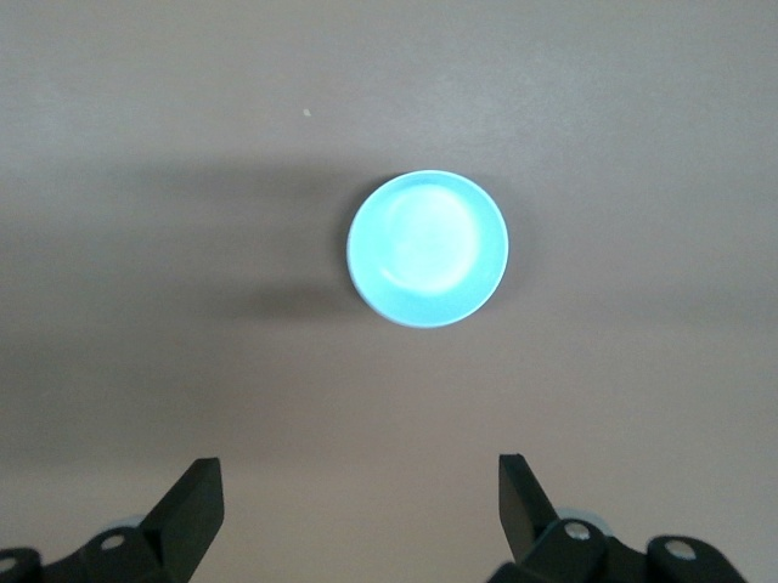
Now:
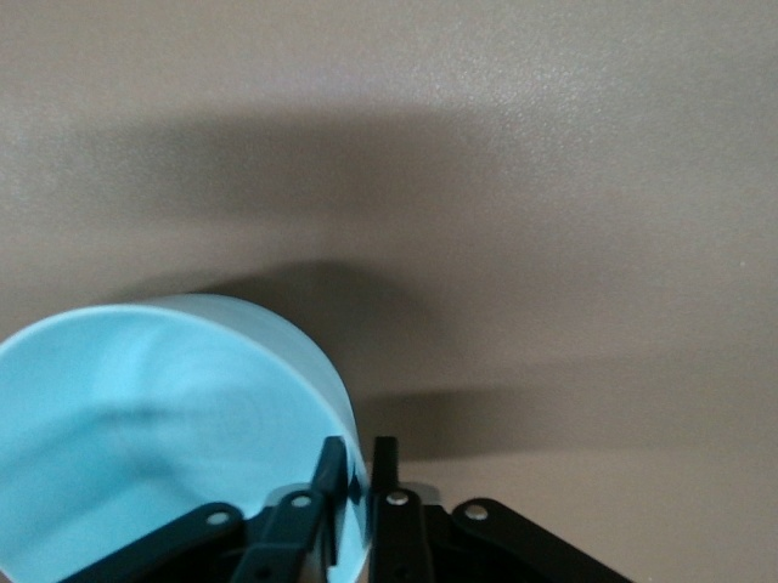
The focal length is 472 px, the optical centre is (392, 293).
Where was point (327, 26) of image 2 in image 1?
[507, 86]
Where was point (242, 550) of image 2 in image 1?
on the gripper
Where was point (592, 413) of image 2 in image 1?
[588, 256]
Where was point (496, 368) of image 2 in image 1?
[551, 232]
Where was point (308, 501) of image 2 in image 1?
on the gripper
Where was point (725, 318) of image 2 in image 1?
[644, 217]
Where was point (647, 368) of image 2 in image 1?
[612, 237]
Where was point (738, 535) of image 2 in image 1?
[644, 320]
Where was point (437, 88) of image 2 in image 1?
[544, 114]
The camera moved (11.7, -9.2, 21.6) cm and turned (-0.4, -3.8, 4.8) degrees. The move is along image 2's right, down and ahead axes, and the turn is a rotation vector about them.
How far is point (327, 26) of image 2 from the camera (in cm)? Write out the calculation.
Match in image 1: (507, 86)
Lens distortion: small
With the camera's turn undone = (507, 86) rotated by (0.4, 3.8, -4.8) degrees = (523, 68)
Shift in x = 523 - 327 = 196 px
Pixels from centre = 523 - 392 = 131 px
Depth = (focal length * move right - pixels from centre * move ahead) / shift = (472 * 11.7 - 131 * 21.6) / 196 = (5522.4 - 2829.6) / 196 = 2692.8 / 196 = 13.7 cm
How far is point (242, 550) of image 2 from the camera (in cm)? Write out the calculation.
Match in image 1: it moves with the camera, so can't triangulate
Estimated depth ~ 10.6 cm
